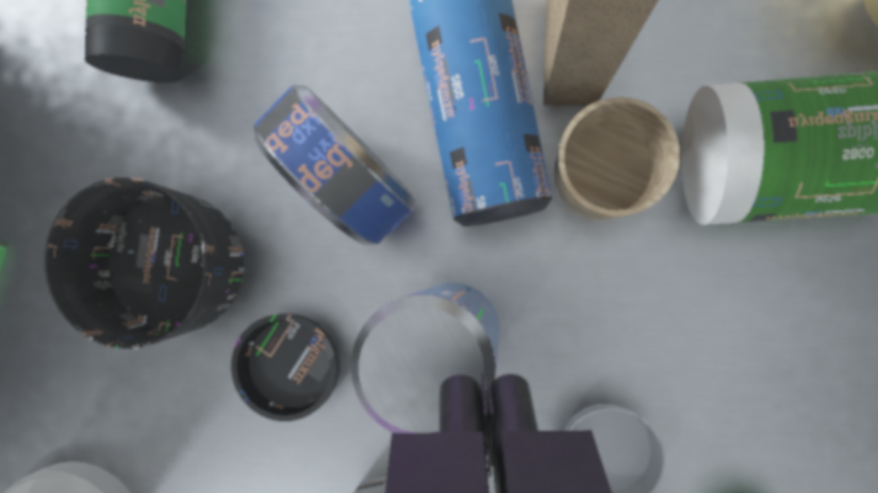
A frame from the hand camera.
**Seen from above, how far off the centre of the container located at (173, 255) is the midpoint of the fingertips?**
20 centimetres

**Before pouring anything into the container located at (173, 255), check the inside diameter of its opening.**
9 centimetres

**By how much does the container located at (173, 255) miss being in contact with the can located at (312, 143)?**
5 centimetres

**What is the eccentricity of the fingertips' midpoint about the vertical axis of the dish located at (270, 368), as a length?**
12 centimetres

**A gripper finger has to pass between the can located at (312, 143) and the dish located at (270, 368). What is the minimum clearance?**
6 centimetres

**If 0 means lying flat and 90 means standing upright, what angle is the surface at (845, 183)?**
39 degrees

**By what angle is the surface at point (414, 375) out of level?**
0 degrees

